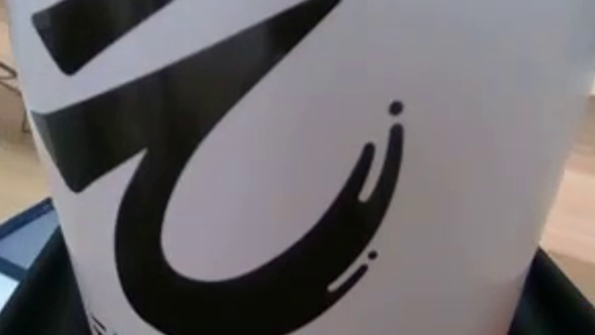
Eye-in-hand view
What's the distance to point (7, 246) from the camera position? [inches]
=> 14.1
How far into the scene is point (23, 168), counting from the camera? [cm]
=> 60.0
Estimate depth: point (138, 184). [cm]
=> 6.8
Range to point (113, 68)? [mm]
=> 64
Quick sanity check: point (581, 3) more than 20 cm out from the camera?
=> No
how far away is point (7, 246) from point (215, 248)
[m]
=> 0.329
